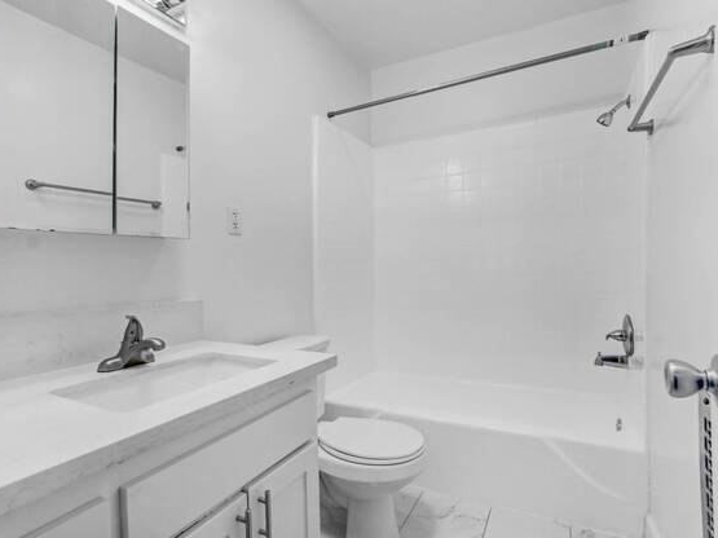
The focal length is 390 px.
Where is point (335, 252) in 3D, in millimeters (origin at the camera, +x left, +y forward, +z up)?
(136, 2325, 96)

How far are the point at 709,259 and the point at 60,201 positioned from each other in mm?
1541

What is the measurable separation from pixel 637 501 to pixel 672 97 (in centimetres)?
146

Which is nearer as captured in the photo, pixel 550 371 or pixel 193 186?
pixel 193 186

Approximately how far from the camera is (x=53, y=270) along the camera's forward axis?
108 centimetres

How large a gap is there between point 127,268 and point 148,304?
0.43 feet

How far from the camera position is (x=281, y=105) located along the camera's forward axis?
1948mm

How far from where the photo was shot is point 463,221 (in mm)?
2515

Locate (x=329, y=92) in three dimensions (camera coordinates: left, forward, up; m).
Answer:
(0.17, 2.33, 1.05)

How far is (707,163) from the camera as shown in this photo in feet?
2.60

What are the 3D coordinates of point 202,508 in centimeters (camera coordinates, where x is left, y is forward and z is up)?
(30, 76, -46)

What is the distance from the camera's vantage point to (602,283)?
2145mm

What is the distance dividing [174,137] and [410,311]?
1.79m

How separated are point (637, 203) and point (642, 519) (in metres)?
1.49

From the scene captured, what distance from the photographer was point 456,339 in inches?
99.4

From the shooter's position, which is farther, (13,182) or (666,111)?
(666,111)

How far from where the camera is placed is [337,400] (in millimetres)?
2076

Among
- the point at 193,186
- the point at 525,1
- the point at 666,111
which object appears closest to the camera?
the point at 666,111

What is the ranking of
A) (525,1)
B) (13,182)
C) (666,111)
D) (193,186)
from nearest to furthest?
(13,182) → (666,111) → (193,186) → (525,1)

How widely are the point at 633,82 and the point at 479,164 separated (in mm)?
860

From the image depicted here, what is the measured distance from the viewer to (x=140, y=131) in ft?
4.16

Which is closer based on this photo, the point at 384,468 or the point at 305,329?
the point at 384,468

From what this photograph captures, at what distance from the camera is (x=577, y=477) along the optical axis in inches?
62.8
